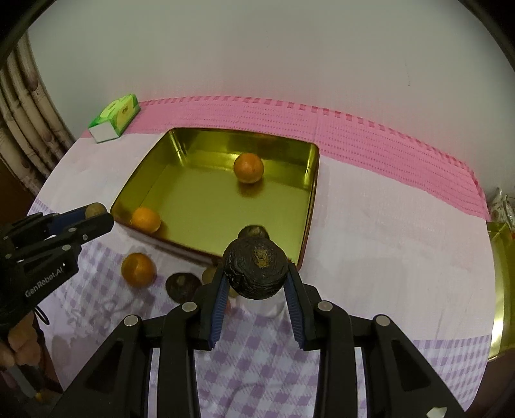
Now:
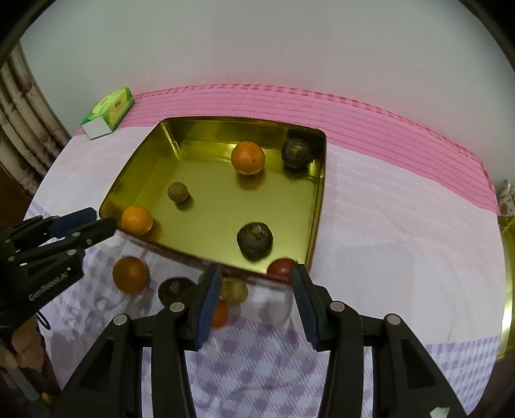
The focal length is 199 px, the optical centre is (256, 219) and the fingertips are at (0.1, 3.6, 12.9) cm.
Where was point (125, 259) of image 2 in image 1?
[134, 255]
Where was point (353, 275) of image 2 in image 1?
[343, 275]
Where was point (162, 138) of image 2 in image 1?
[169, 146]
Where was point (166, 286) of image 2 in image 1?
[172, 280]
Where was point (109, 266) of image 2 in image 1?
[116, 262]
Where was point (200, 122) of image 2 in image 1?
[204, 133]
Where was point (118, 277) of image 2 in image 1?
[127, 271]
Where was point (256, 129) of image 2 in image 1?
[256, 141]
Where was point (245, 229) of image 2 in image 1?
[245, 230]
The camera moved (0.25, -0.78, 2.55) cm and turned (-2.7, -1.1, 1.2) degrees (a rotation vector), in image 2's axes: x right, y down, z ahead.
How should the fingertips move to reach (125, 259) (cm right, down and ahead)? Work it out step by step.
Same point in image 1: (134, 255)
Lens distortion: too large to triangulate
Depth ≈ 17.4 cm
Right of the camera ≈ -13.9 cm
Down from the camera ≈ 4.3 cm
From the fingertips = (right, down, depth) - fingertips = (-13.9, 4.3, 17.4) - (0.1, 3.6, 12.9) = (-14.0, 0.7, 4.5) cm
Between the fingers? no
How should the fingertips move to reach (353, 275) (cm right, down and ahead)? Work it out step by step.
Same point in image 1: (343, 275)
Lens distortion: too large to triangulate
Depth ≈ 17.9 cm
Right of the camera ≈ 9.8 cm
Down from the camera ≈ 5.7 cm
From the fingertips = (right, down, depth) - fingertips = (9.8, 5.7, 17.9) - (0.1, 3.6, 12.9) = (9.7, 2.1, 5.0) cm
Between the fingers? no
